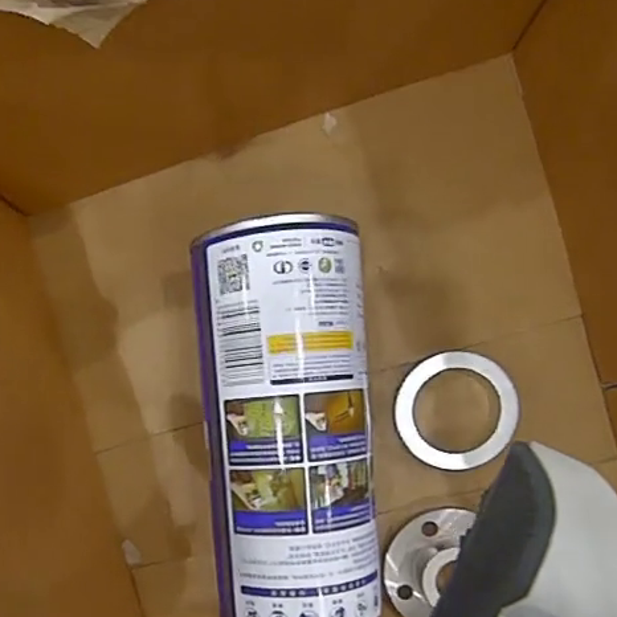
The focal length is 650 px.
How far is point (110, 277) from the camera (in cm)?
30.0
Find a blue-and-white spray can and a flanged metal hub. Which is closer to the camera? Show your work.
Blue-and-white spray can: pixel (291, 440), depth: about 23.2 cm
Flanged metal hub: pixel (425, 558), depth: about 27.9 cm
Compare the depths: 23.2 < 27.9
Closer to the camera: blue-and-white spray can
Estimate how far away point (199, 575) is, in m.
0.304
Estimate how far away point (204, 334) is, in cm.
24.7
